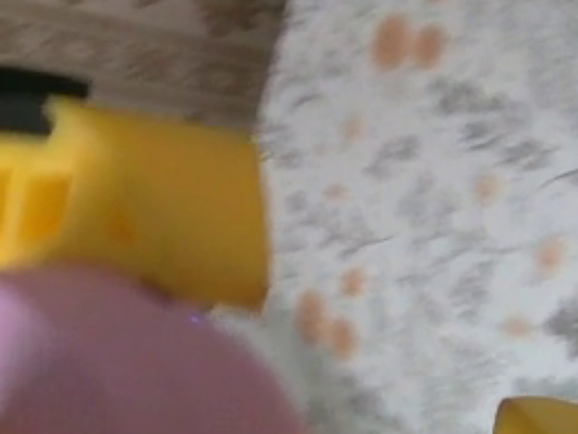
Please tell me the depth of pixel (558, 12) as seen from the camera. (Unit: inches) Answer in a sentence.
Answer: The z-distance from the camera to pixel (558, 12) is 18.5 in.
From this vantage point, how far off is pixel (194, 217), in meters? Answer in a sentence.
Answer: Pixel (194, 217) has a depth from the camera of 0.118 m.
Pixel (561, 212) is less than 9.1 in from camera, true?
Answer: No
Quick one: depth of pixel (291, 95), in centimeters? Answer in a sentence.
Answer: The camera is separated from pixel (291, 95) by 69.4 cm.
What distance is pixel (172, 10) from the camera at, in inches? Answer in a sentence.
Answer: Along the camera's viewing axis, pixel (172, 10) is 29.2 in out.
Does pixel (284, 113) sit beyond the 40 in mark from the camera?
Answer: No
